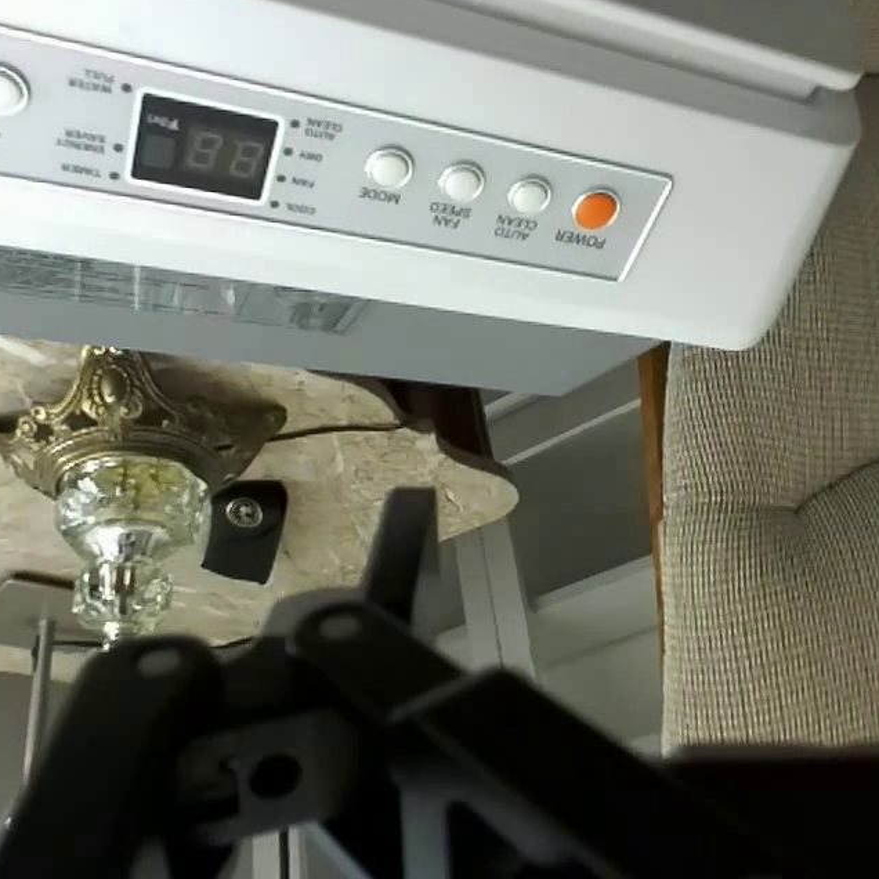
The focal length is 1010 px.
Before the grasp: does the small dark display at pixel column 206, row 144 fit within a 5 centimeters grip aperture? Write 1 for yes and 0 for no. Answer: 1
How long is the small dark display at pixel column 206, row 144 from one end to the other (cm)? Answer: 3.9 centimeters
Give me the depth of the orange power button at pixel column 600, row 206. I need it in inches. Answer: 14.2 inches
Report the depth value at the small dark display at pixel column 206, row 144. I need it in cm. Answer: 30.9 centimeters
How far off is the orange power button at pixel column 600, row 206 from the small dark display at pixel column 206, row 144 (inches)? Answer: 5.3 inches
